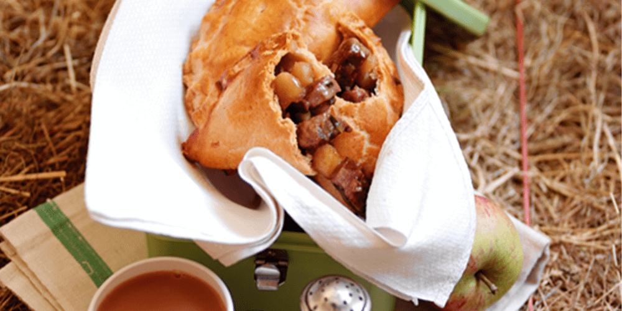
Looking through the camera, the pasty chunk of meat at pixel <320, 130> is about 509 mm away.
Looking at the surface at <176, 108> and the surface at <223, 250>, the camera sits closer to the surface at <223, 250>.
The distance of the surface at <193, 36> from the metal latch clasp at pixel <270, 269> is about 194 mm.
